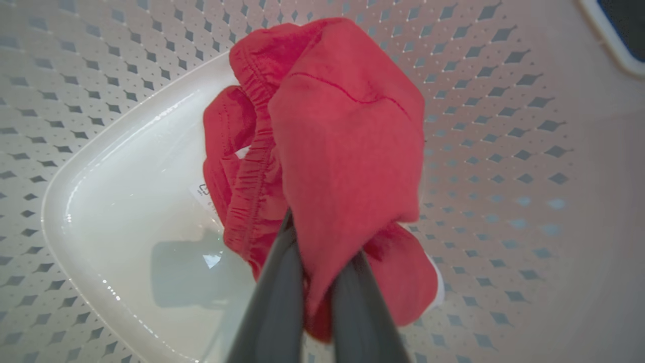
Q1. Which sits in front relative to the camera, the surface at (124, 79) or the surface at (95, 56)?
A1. The surface at (95, 56)

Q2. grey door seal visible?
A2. No

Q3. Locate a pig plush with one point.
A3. Can't see any pig plush

